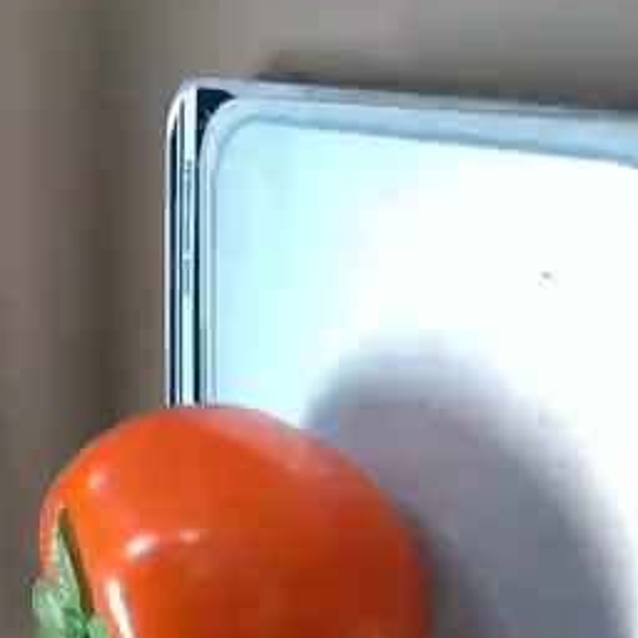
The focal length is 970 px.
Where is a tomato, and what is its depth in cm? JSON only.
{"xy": [233, 629], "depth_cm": 16.2}
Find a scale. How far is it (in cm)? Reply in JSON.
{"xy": [507, 345], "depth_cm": 17.2}
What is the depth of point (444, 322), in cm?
18.4
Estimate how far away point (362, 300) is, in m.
0.203
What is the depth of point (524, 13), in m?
0.200
